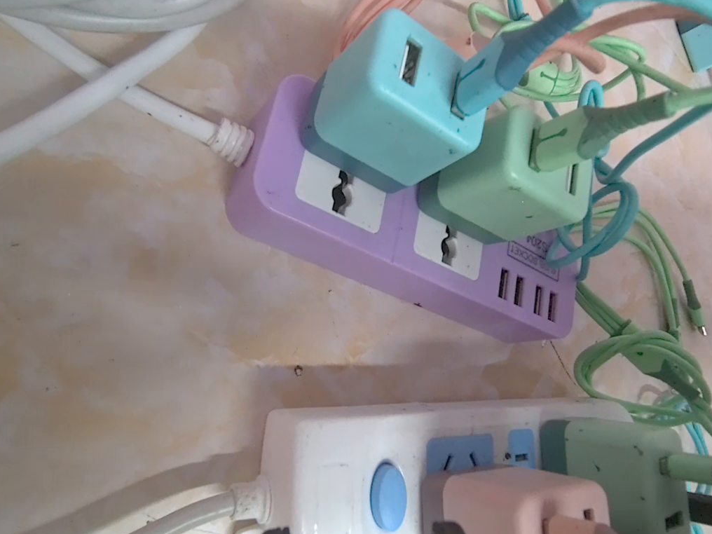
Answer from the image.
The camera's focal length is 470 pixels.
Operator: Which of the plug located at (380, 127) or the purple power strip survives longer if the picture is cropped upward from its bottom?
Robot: The plug
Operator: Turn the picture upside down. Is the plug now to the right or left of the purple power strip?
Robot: Right
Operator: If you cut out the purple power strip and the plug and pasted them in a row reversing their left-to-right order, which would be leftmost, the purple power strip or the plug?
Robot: The purple power strip
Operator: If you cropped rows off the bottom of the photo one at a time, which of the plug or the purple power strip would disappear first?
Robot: The purple power strip
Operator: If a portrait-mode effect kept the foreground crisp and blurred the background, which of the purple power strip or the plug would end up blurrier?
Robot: The purple power strip
